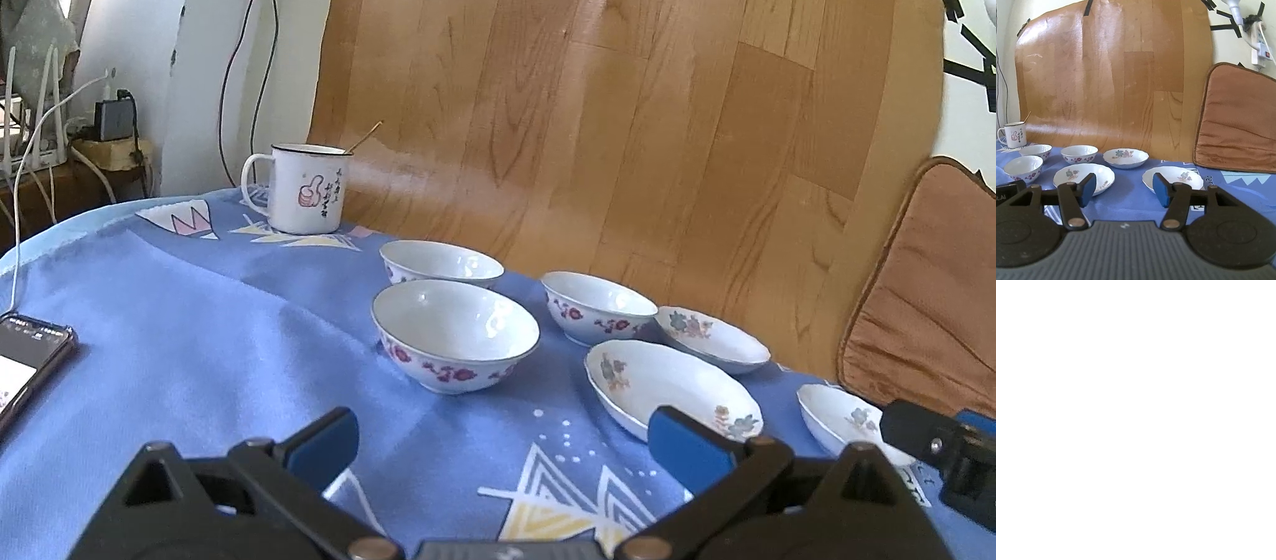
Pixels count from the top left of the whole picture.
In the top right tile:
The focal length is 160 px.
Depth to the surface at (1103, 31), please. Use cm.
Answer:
Estimated at 42.5 cm.
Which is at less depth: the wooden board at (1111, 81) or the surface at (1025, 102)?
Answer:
Going with the wooden board at (1111, 81).
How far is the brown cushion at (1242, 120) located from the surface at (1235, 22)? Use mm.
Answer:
Somewhere around 324 mm.
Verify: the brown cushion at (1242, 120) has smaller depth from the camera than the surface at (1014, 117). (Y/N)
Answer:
Y
